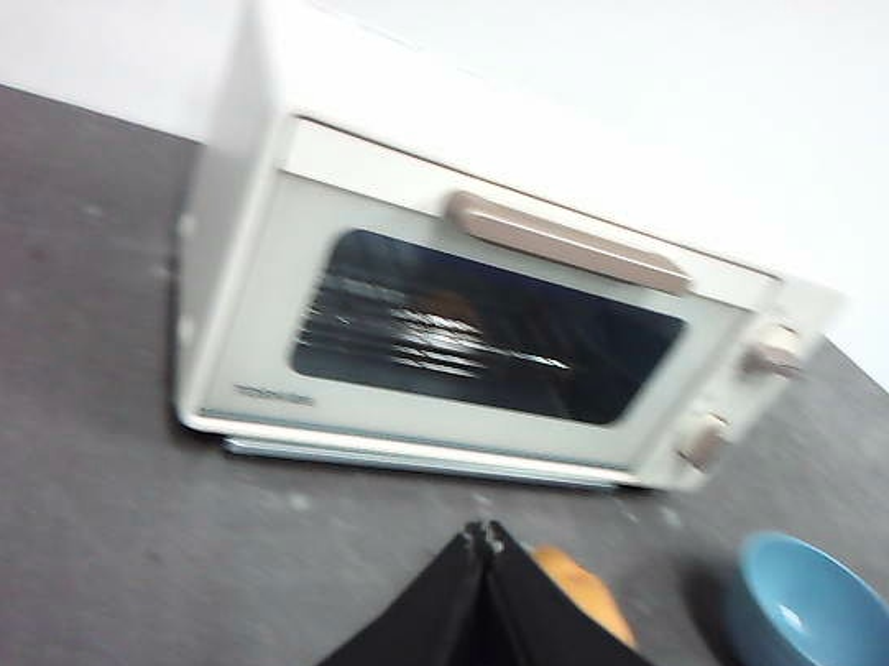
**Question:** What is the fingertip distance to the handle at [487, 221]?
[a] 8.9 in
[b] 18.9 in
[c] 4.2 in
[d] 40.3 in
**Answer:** [a]

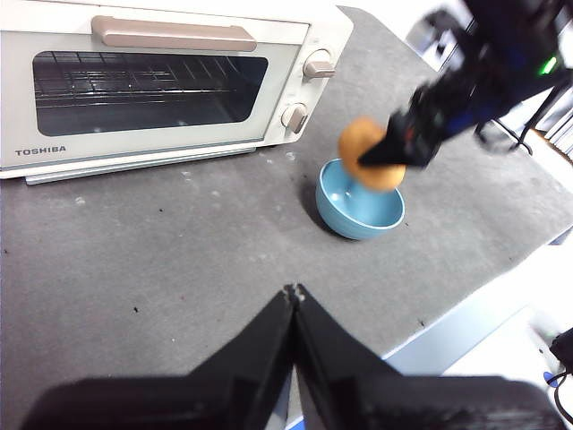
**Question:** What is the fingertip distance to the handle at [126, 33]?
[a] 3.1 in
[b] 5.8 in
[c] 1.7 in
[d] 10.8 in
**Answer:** [d]

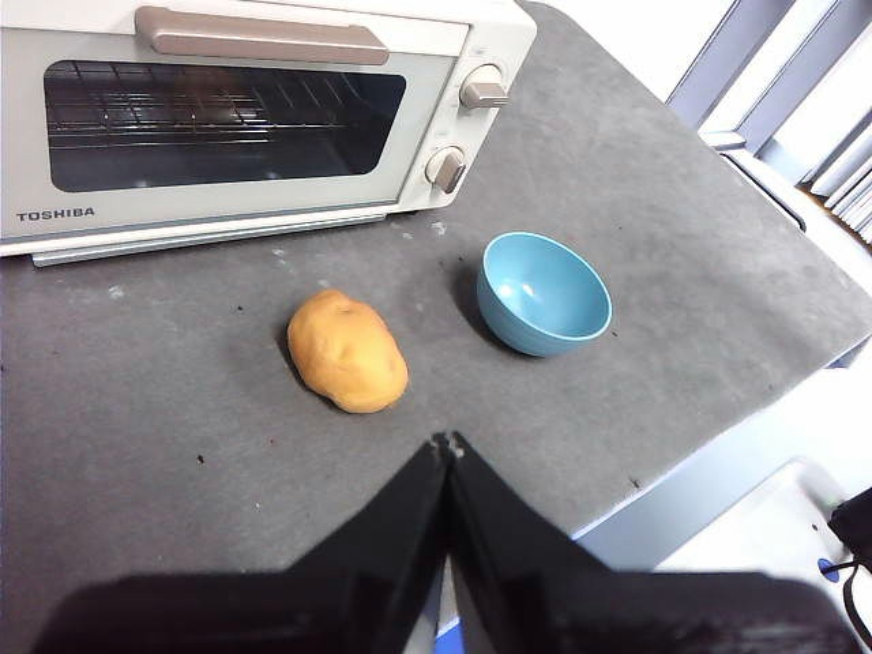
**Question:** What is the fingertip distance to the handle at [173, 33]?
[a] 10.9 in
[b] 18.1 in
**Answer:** [a]

